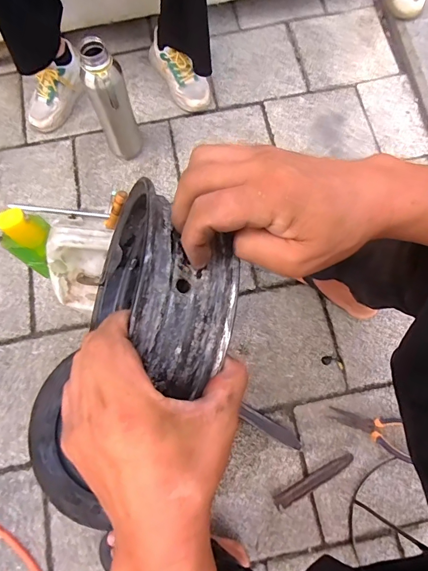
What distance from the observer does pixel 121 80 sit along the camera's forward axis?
75.5 centimetres

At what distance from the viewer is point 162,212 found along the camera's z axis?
296 millimetres

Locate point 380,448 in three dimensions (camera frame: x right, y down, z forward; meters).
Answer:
(0.323, 0.316, 0.752)

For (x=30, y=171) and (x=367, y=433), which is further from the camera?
(x=30, y=171)

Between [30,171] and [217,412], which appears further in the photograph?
[30,171]

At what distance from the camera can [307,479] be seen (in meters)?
0.747

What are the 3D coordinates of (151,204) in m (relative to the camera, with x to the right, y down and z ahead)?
(-0.045, -0.058, 0.276)

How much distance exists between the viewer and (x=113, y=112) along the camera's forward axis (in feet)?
2.621

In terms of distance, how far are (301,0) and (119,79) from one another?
2.113ft

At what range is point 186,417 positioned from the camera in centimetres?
24.0

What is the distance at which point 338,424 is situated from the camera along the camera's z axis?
0.773m

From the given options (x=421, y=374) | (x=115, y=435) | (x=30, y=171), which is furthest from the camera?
(x=30, y=171)

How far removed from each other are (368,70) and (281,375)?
820 mm

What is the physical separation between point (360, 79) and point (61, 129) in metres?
0.782

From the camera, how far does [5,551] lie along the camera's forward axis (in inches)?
28.48

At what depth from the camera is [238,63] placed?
102.6 cm

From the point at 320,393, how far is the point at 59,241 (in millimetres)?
575

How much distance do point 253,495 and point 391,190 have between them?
668 millimetres

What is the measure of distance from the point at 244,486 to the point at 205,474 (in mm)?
585

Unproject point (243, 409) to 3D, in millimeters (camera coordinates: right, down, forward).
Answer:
(58, 249, 781)

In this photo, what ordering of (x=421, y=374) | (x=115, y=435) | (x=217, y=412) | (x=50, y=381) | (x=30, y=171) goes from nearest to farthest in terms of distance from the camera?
(x=115, y=435)
(x=217, y=412)
(x=421, y=374)
(x=50, y=381)
(x=30, y=171)

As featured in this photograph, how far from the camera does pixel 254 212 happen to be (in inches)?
9.62

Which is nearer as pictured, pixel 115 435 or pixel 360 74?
pixel 115 435
